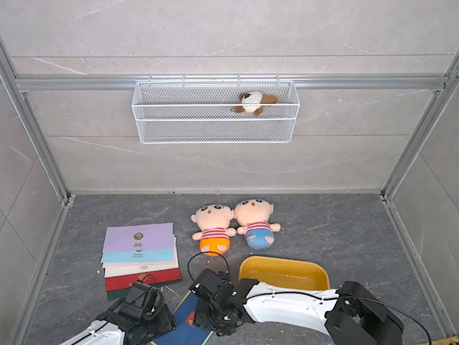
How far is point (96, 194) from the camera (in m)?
1.232
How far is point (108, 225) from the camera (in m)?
1.141
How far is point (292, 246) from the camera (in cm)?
108.6
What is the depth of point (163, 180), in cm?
122.8
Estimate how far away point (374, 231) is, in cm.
112.1
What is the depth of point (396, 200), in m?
1.257
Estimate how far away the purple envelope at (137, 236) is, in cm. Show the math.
Edge pixels: (102, 238), (172, 234)
Physical size ≈ 22.5 cm
Size in the image = √((172 − 102)² + (238 − 234)²) = 70 px
Focal length ≈ 340 px
Distance = focal length × physical size ÷ size in the image = 340 × 22.5 ÷ 70 = 109.3 cm
